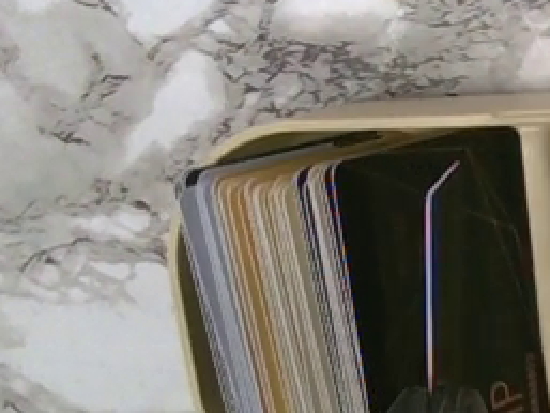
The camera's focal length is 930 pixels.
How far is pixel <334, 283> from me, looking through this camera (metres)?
0.169 metres
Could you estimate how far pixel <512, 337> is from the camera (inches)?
8.1 inches
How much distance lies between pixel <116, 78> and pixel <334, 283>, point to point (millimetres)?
129 millimetres
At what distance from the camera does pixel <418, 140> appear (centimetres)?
19.4 centimetres
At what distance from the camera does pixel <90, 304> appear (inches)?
11.8 inches
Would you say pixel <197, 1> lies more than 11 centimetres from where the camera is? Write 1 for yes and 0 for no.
1
